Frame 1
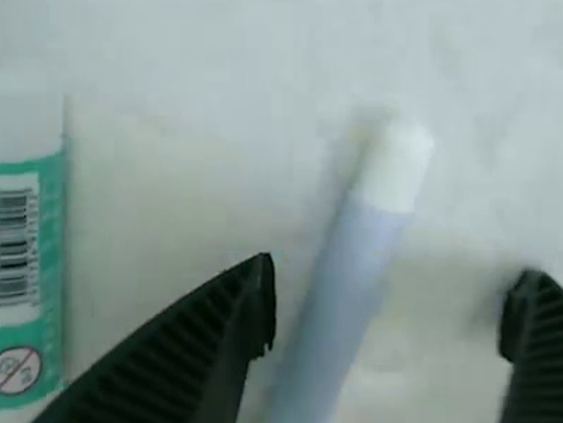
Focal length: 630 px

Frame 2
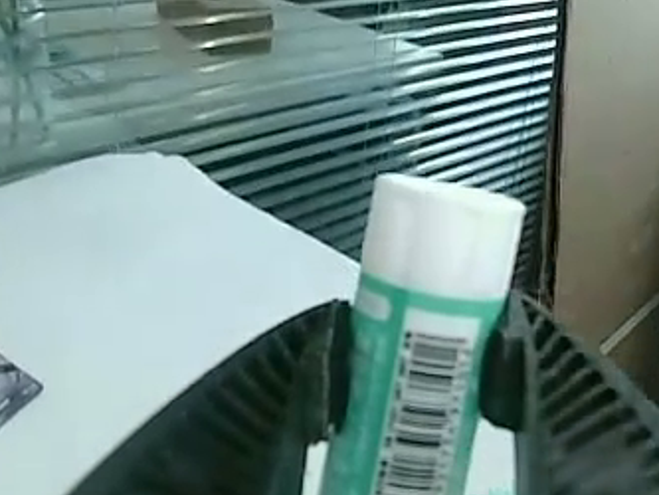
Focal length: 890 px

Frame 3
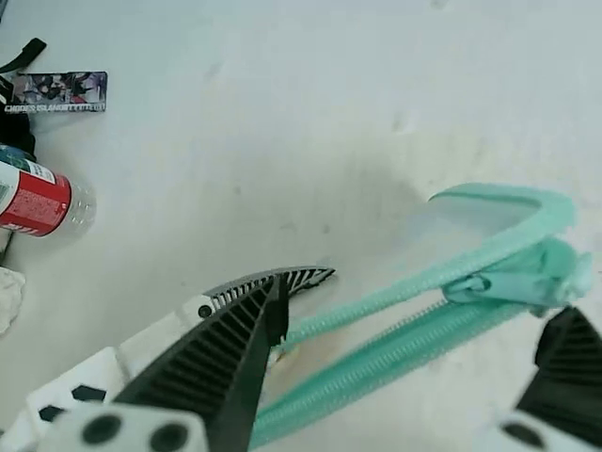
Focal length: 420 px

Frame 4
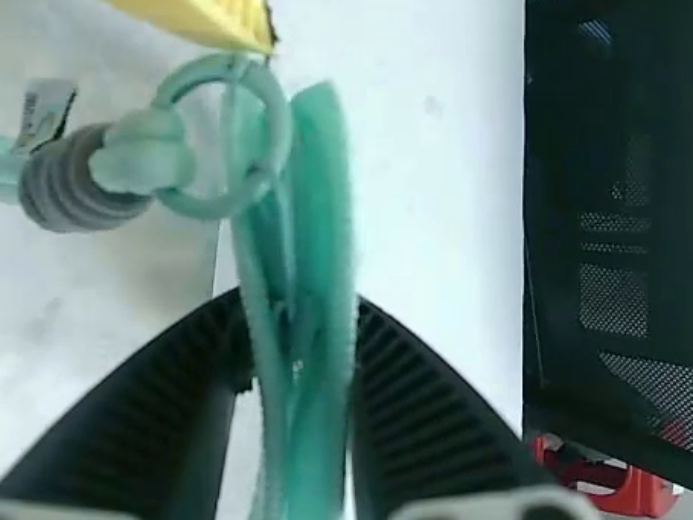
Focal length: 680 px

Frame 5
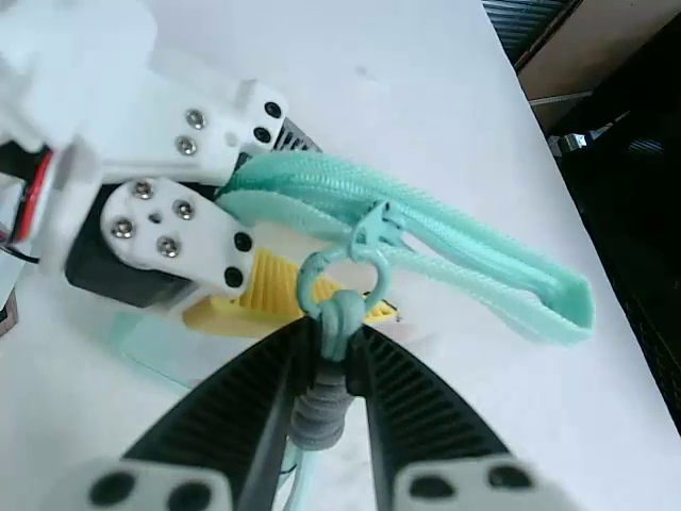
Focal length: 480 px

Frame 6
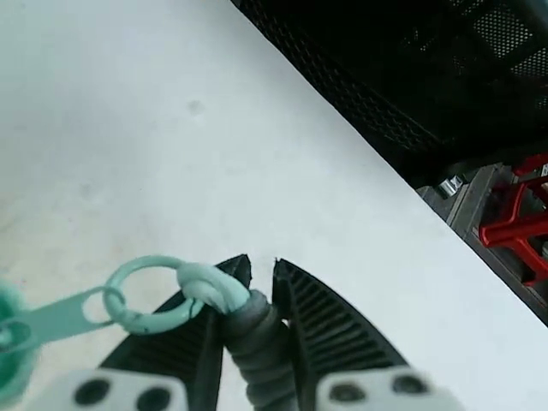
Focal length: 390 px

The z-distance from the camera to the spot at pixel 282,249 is 33.1 cm.
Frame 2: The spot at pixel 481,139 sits 114.5 cm from the camera.
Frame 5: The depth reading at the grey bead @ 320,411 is 14.4 cm.
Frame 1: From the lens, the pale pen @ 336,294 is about 12.2 cm away.
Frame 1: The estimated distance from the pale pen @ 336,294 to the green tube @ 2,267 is 6.1 cm.
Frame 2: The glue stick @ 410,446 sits 13.2 cm from the camera.
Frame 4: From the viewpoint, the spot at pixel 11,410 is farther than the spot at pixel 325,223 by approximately 11.4 cm.
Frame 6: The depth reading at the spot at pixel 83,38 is 30.8 cm.
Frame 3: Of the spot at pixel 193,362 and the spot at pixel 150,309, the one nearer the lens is the spot at pixel 193,362.
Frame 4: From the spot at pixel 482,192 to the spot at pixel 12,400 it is 33.6 cm.
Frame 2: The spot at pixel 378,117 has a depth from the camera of 100.9 cm.
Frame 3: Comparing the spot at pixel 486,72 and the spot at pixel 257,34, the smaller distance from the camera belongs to the spot at pixel 486,72.
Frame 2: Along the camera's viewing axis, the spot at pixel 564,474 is 9.7 cm out.
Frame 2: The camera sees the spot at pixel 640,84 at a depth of 119.2 cm.
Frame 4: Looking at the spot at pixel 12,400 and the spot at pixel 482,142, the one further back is the spot at pixel 482,142.
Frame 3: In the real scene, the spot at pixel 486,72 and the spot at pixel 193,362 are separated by 32.7 cm, point to point.
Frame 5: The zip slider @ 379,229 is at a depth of 13.2 cm.
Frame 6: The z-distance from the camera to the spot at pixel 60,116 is 28.5 cm.
